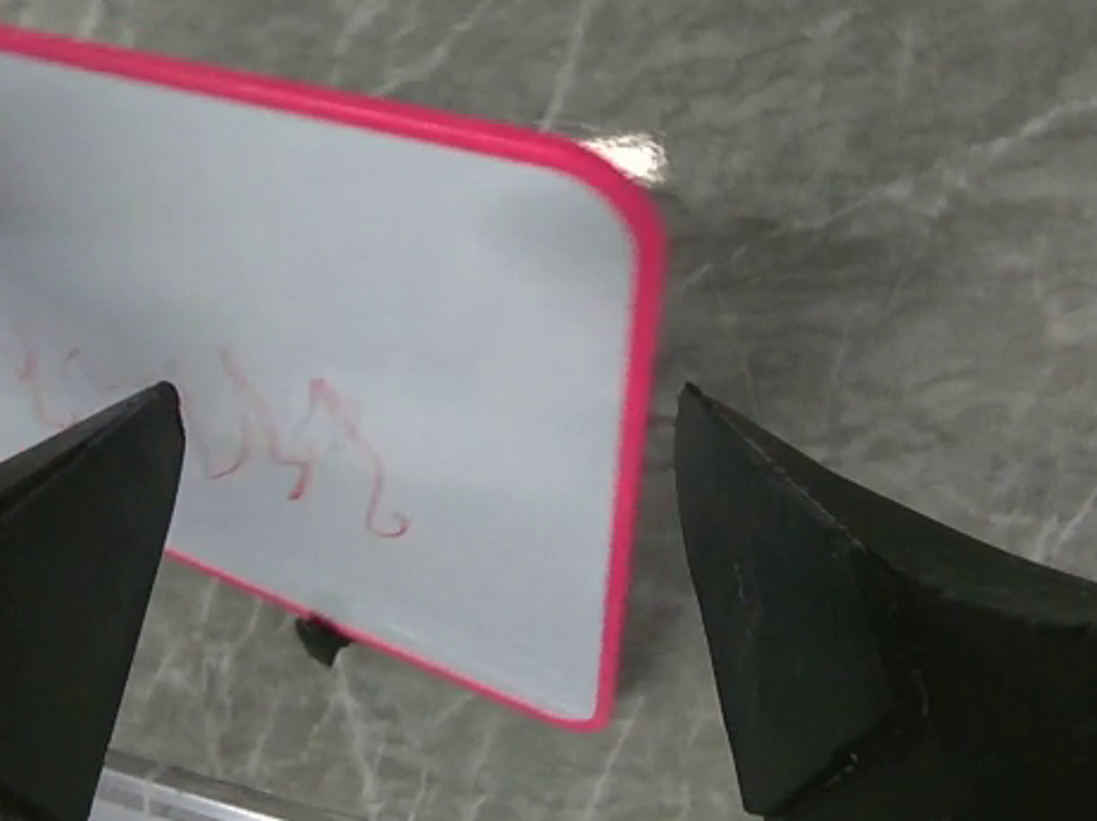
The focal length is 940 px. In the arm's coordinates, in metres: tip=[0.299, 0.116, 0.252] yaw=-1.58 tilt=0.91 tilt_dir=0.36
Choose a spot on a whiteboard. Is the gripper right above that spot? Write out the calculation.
Whiteboard: pixel (393, 301)
Going straight down, the gripper lands at: (590, 357)
Error right in the picture ≈ -0.054 m
Error up in the picture ≈ 0.013 m
Picture right, in the arm's axes = (cos(yaw), sin(yaw)) = (cos(-1.58), sin(-1.58)) = (-0.009, -1.000)
Picture up, in the arm's axes = (-sin(yaw), cos(yaw)) = (1.000, -0.009)
Move = error right * picture right + error up * picture up = -0.054 * (-0.009, -1.000) + 0.013 * (1.000, -0.009) = (0.013, 0.054) m
New position = tip + move = (0.299, 0.116) + (0.013, 0.054) = (0.312, 0.170) m
Distance to move = sqrt(0.013^2 + 0.054^2) = 0.056 m
Lined up (within 0.02 m)? 0.056 >= 0.02, so no
